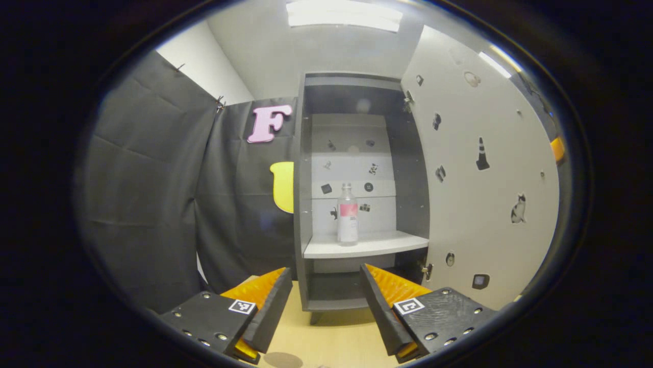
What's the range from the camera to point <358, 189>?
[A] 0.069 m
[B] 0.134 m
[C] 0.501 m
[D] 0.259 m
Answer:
[D]
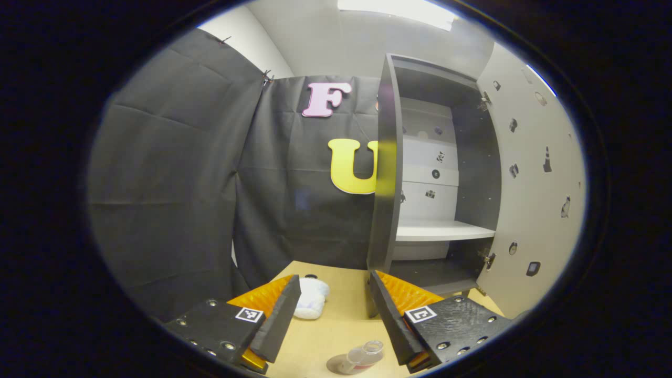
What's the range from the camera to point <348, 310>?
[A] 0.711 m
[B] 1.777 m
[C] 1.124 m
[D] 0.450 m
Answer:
[D]
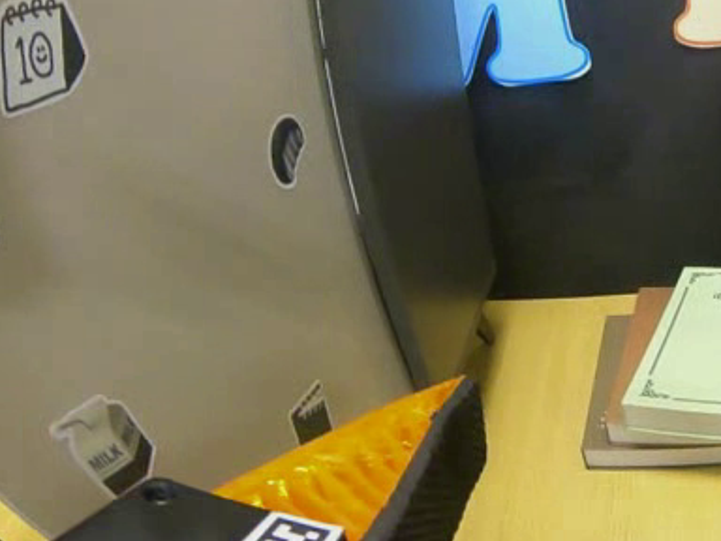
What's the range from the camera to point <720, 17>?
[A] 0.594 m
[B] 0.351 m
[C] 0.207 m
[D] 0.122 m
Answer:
[A]
